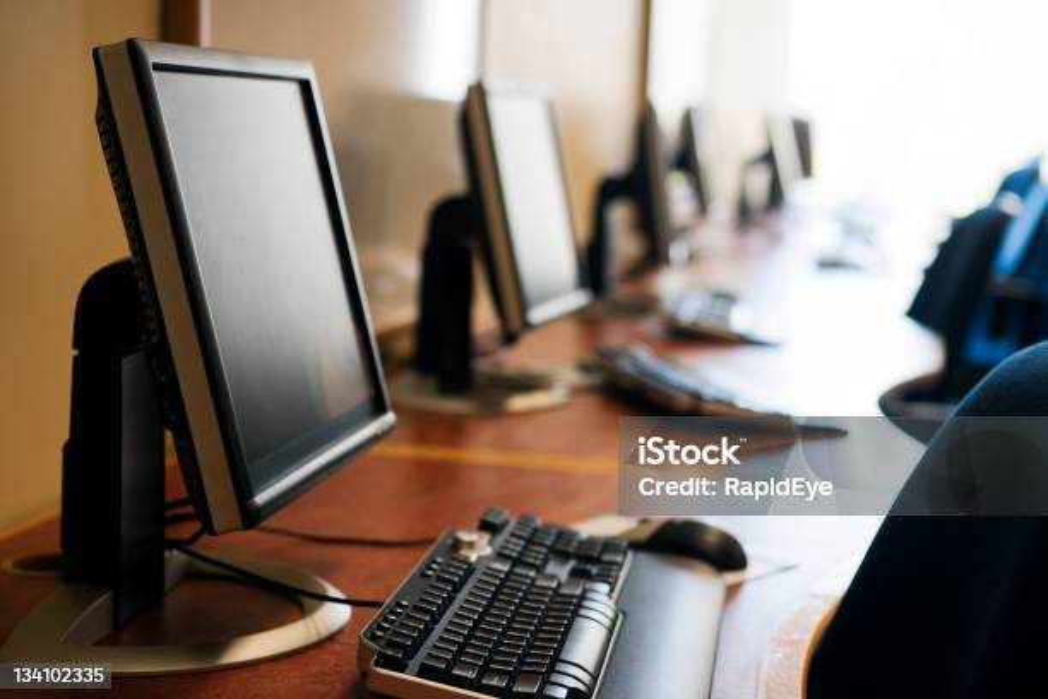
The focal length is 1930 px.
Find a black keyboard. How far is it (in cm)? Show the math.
Location: (675, 386)
Opposite edges: (598, 357), (790, 424)
Size in pixels = √((790 - 598)² + (424 - 357)²) = 203 px
Physical size ≈ 25.0 cm
Depth = focal length × physical size / size in pixels = 1930 × 25.0 / 203 = 237.7 cm
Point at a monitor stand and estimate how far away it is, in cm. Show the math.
Location: (454, 334)
Opposite edges: (430, 215), (483, 412)
Size in pixels = √((483 - 430)² + (412 - 215)²) = 204 px
Physical size ≈ 25.1 cm
Depth = focal length × physical size / size in pixels = 1930 × 25.1 / 204 = 237.5 cm
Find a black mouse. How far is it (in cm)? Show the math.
Location: (697, 543)
Opposite edges: (637, 542), (745, 555)
Size in pixels = √((745 - 637)² + (555 - 542)²) = 109 px
Physical size ≈ 10.0 cm
Depth = focal length × physical size / size in pixels = 1930 × 10.0 / 109 = 177.1 cm
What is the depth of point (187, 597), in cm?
161.8
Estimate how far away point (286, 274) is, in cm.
161.5
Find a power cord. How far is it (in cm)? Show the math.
Location: (305, 535)
Opposite edges: (165, 507), (432, 542)
Size in pixels = √((432 - 165)² + (542 - 507)²) = 269 px
Physical size ≈ 23.5 cm
Depth = focal length × physical size / size in pixels = 1930 × 23.5 / 269 = 168.6 cm
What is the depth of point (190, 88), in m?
1.480
